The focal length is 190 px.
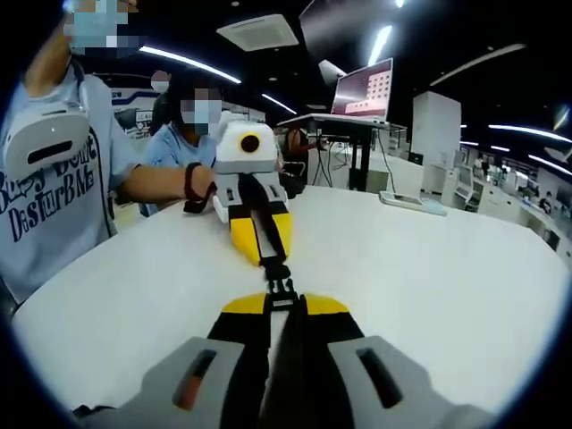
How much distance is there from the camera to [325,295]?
0.431 ft

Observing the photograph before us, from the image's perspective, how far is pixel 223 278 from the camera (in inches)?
5.78

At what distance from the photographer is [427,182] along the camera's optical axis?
10.976 feet

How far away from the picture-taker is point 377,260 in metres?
0.171

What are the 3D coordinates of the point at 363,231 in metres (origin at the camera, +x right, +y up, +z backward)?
(0.100, -0.025, -0.230)

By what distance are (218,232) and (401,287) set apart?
205mm

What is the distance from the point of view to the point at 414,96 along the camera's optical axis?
3.270m

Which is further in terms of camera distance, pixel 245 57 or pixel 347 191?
pixel 245 57

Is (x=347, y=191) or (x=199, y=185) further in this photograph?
(x=347, y=191)

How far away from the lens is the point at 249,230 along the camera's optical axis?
17.5 centimetres

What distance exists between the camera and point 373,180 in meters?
1.705

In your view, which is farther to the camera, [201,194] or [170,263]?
[201,194]

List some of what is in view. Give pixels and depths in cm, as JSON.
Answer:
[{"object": "buckle", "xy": [279, 286], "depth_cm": 13.4}, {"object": "raised screen", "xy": [362, 88], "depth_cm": 53.2}]

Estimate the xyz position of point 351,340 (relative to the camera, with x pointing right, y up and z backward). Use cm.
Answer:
(2.8, -5.4, -6.3)

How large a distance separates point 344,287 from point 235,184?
15.6cm

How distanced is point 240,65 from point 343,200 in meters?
4.495

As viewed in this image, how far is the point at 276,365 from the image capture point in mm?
79

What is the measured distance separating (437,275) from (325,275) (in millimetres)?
121
